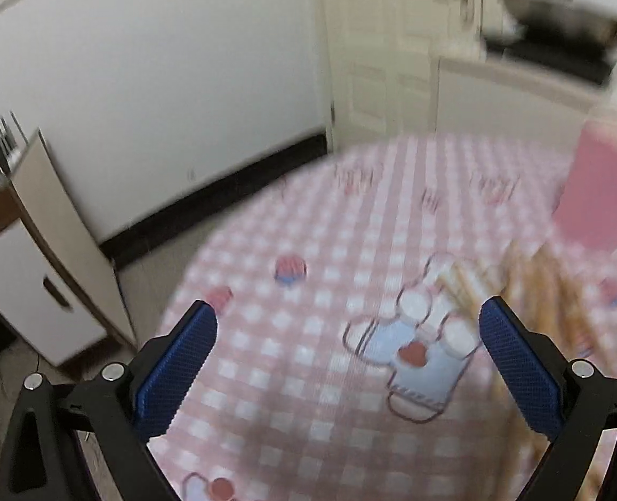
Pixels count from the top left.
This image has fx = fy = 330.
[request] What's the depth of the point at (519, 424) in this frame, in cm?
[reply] 14.6 cm
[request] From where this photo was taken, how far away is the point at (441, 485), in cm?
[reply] 13.5 cm
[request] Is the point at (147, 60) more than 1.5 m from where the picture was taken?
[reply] No
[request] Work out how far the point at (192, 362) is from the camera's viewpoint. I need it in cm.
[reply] 9.8 cm
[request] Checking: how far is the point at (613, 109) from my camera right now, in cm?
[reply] 29.0 cm
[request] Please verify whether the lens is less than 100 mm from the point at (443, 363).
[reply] No
